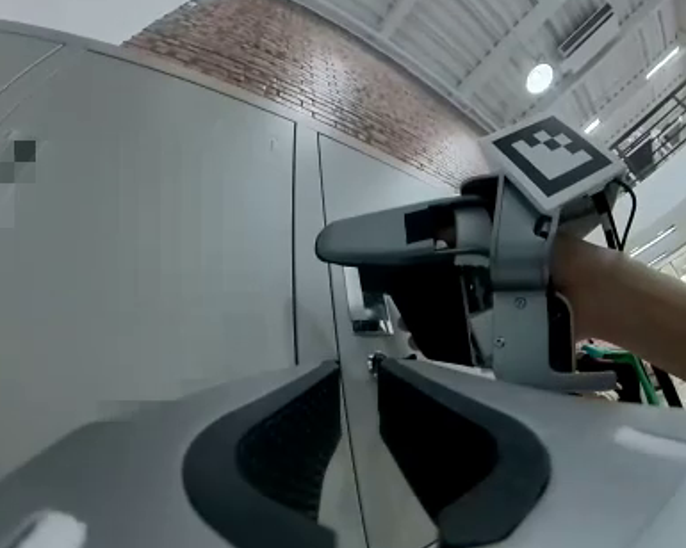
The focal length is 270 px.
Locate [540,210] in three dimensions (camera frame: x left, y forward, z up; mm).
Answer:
(-93, 105, 28)

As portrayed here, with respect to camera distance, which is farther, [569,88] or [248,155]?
[569,88]

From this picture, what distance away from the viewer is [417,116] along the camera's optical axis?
80.02 inches

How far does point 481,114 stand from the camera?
13.057 feet

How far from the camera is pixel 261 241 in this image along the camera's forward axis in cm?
19.8

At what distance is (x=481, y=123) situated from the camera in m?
4.111

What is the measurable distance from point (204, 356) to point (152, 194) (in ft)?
0.382

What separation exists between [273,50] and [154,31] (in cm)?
69.9

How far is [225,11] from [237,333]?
2182mm

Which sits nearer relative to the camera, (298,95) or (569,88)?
(298,95)

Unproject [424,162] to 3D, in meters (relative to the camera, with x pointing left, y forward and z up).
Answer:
(-0.518, 1.555, 0.702)

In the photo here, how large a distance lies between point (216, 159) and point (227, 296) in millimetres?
125

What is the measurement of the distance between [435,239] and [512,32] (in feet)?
17.105

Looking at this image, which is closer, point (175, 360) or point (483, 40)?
point (175, 360)

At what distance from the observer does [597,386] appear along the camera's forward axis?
0.094 meters

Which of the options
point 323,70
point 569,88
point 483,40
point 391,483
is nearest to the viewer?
point 391,483

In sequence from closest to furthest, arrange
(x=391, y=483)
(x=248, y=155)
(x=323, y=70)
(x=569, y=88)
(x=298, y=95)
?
1. (x=391, y=483)
2. (x=248, y=155)
3. (x=298, y=95)
4. (x=323, y=70)
5. (x=569, y=88)

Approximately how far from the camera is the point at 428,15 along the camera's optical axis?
2.628m

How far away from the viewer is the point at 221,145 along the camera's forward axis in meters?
0.219

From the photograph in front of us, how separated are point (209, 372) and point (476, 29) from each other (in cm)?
500.2

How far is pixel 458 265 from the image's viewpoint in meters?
0.151

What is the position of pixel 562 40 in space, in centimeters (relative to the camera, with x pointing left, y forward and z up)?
(-371.2, 265.2, 388.7)

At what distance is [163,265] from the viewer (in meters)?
0.149
